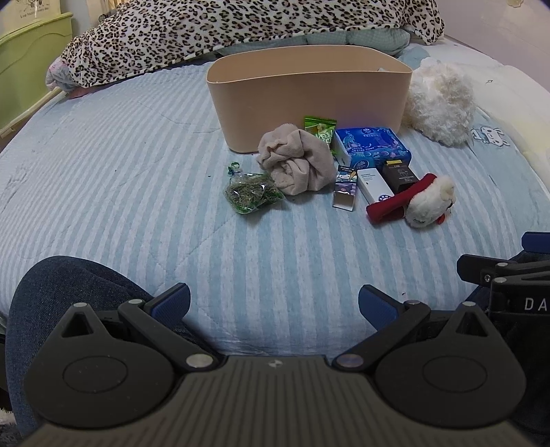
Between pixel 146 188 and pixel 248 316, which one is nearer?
pixel 248 316

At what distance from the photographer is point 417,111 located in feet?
1.155

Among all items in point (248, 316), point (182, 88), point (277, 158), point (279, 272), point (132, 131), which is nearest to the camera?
point (248, 316)

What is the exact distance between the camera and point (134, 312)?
0.269 feet

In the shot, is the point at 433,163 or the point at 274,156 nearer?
the point at 274,156

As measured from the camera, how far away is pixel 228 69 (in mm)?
408

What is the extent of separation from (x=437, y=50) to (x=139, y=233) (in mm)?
1040

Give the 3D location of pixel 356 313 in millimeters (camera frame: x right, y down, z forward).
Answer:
(74, 82, 217)

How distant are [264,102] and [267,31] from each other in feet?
1.908

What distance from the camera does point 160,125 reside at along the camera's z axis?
44.5cm

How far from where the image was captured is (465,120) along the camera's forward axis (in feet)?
1.042

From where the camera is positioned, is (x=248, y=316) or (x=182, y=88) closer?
(x=248, y=316)

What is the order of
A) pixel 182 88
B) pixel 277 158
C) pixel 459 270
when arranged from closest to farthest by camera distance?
1. pixel 459 270
2. pixel 277 158
3. pixel 182 88

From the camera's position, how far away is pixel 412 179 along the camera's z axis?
275 mm

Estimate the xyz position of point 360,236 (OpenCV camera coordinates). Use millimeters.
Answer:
(92, 13, 269)

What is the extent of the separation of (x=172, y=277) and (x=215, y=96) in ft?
0.742

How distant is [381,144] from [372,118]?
0.048 meters

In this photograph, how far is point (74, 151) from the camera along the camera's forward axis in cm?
42.2

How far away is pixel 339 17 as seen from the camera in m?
0.605

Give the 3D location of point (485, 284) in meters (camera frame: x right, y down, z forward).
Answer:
(0.136, 0.039, 0.122)

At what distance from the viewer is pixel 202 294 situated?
0.775 feet

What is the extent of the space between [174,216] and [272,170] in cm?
13.0

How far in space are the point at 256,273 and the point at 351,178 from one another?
0.496ft
